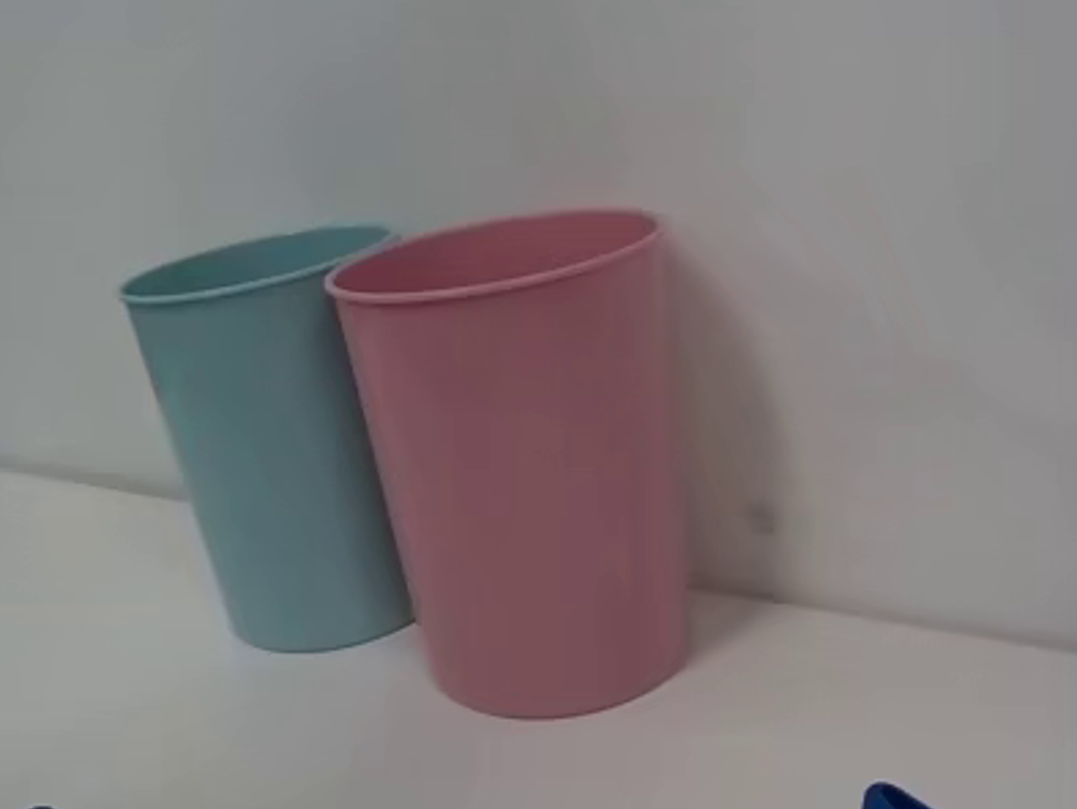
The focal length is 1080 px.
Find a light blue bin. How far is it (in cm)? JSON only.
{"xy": [266, 446], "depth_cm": 58.7}
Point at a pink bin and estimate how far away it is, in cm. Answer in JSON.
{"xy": [523, 463], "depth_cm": 48.3}
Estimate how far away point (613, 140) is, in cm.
55.0
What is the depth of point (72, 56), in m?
0.777
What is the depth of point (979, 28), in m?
0.432
